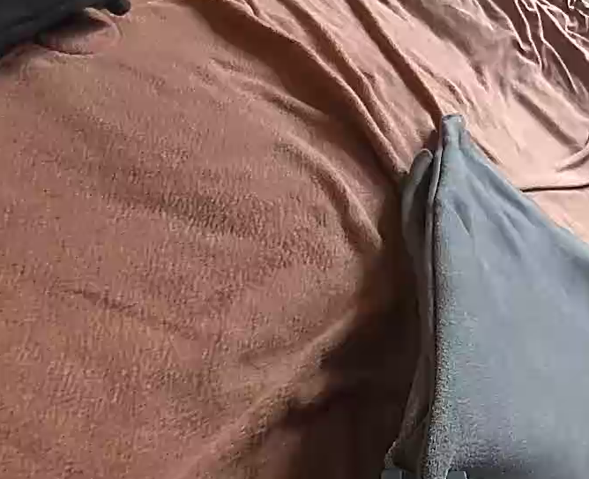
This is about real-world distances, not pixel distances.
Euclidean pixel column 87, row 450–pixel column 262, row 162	166mm.
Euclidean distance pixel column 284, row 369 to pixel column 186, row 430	51mm.
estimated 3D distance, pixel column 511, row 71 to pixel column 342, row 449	485mm.
